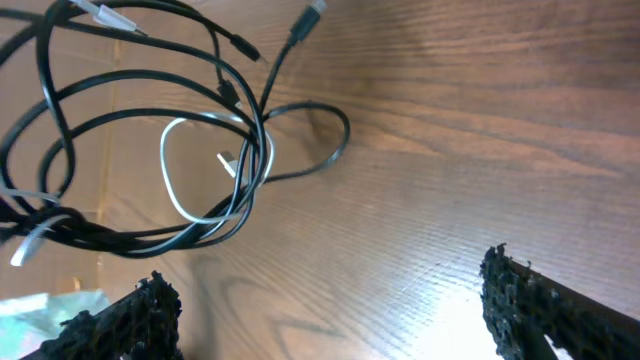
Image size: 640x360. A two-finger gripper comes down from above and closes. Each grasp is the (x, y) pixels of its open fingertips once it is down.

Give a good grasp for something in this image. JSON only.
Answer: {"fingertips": [[230, 51], [238, 27]]}

